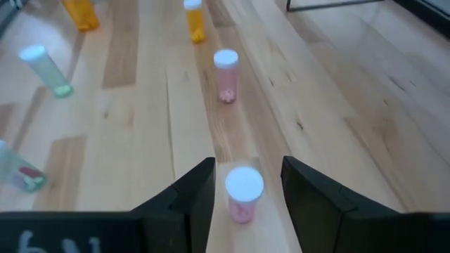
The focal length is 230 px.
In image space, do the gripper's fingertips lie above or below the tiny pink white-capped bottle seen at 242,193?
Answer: Above.
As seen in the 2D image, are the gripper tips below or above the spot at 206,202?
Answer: Above.
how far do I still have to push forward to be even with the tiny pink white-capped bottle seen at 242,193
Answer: 0.03 metres.
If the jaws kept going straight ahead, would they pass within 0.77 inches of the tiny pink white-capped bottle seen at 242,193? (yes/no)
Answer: No.
